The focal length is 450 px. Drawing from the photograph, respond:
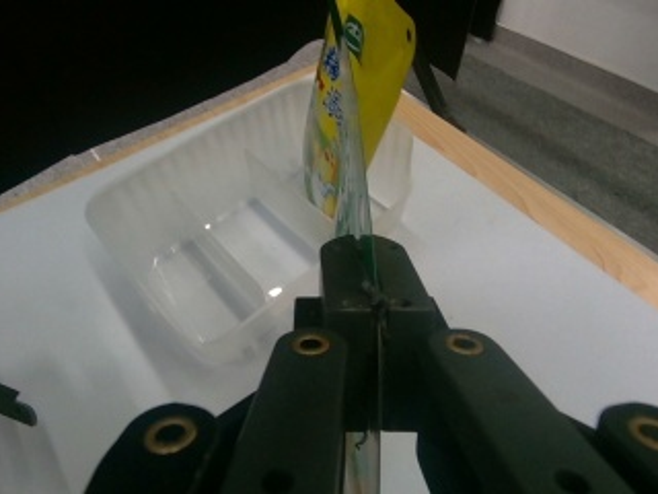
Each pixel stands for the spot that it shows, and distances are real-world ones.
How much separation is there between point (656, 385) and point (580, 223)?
165 mm

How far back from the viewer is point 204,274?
38.9cm

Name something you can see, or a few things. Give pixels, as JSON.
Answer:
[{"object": "green pouch", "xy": [344, 221]}]

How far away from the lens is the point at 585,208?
1253mm

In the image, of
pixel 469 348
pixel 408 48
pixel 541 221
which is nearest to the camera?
pixel 469 348

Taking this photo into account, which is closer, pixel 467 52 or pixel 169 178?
pixel 169 178

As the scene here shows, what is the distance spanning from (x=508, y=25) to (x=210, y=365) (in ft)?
5.985

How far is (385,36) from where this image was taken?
25.4 cm

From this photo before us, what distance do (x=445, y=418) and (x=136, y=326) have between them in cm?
35.1

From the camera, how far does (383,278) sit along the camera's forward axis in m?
0.091

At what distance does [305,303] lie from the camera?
0.095m

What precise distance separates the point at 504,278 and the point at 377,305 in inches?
12.72

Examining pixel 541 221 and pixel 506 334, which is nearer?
pixel 506 334

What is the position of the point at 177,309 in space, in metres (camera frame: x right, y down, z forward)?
(-0.126, 0.052, 0.371)

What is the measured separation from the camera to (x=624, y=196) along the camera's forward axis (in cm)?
127.3

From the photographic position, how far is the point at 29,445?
31.1 cm

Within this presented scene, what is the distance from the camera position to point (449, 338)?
0.239 feet

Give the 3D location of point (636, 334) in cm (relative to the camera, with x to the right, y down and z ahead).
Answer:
(23.3, 6.6, 34.1)
